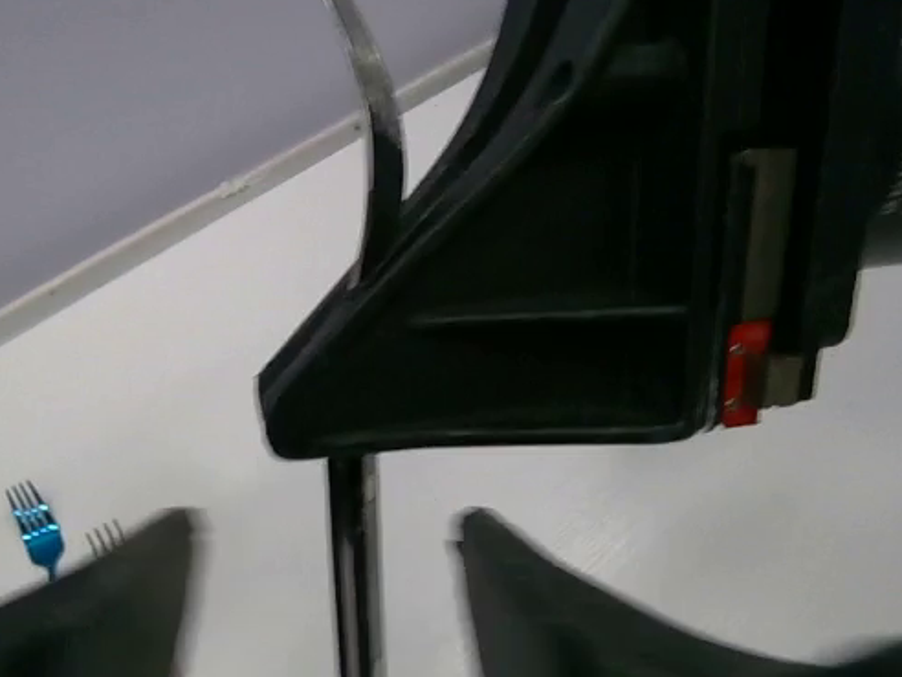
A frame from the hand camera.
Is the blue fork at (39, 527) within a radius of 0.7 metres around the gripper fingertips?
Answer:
yes
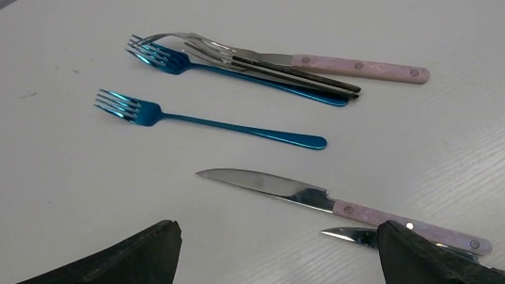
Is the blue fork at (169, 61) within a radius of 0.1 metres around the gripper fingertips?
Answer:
no
